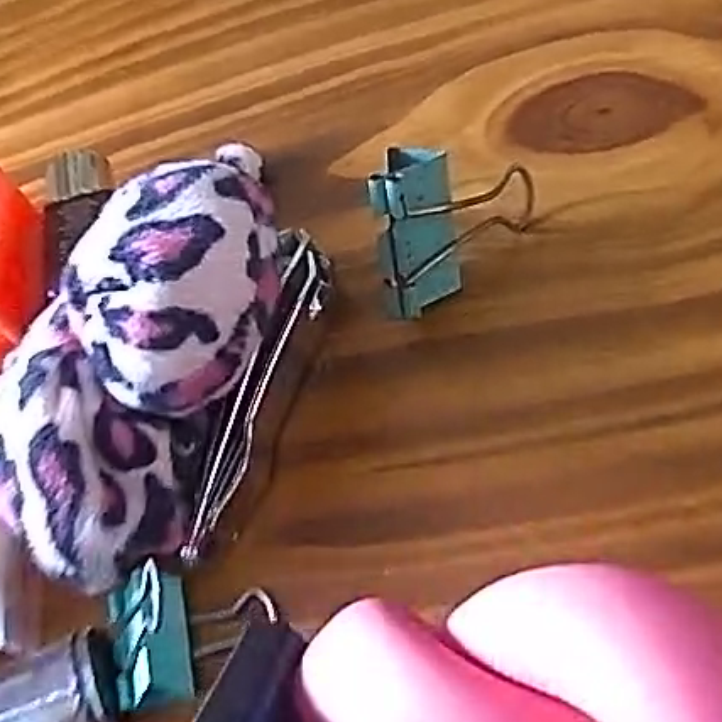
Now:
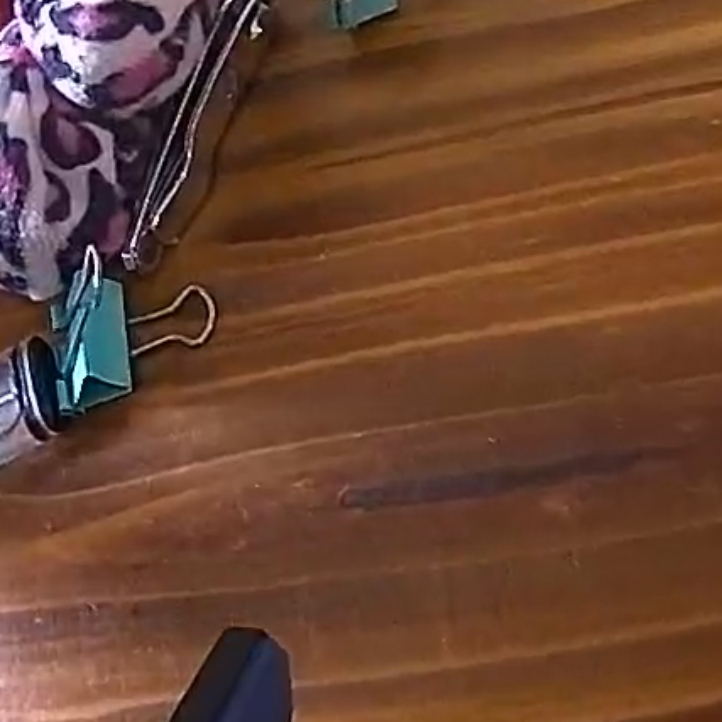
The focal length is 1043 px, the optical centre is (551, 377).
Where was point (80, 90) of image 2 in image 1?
[133, 396]
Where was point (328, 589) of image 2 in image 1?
out of view
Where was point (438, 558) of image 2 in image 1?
out of view
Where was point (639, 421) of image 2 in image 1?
out of view
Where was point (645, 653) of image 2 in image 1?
out of view
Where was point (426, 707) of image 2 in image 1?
out of view
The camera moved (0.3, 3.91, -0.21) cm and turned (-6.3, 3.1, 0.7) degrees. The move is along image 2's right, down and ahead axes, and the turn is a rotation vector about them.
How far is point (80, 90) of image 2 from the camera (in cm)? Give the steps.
Match in image 1: (133, 396)
Lens distortion: too large to triangulate
Depth ≈ 17.6 cm
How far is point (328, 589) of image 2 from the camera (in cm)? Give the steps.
Match in image 1: out of view, so can't triangulate
Depth ≈ 17.2 cm
